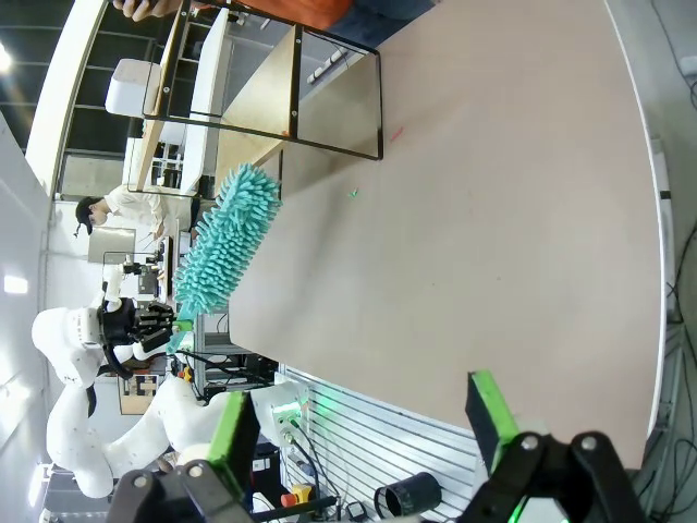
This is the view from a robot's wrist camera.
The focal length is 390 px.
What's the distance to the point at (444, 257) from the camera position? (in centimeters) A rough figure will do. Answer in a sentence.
Relative to the camera, the point at (444, 257) sits at a depth of 49 cm.
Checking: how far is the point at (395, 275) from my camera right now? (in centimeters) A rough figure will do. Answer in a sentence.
From where the picture was taken, the point at (395, 275) is about 57 cm away.
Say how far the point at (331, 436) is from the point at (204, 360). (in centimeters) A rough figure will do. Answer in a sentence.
The vector from the point at (331, 436) to the point at (204, 360) has a length of 179 cm.
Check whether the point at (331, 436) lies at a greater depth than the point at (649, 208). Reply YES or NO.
YES.
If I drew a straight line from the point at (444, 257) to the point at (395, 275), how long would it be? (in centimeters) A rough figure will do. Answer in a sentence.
The real-world distance between the point at (444, 257) and the point at (395, 275) is approximately 10 cm.
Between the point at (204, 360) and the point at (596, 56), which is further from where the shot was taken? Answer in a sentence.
In terms of distance to the camera, between the point at (596, 56) and the point at (204, 360) the larger belongs to the point at (204, 360).
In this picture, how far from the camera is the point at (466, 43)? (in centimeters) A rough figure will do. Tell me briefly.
The scene depth at the point at (466, 43) is 45 cm.
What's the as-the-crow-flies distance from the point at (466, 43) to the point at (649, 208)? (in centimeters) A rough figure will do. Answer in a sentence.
The point at (466, 43) and the point at (649, 208) sit about 33 cm from each other.
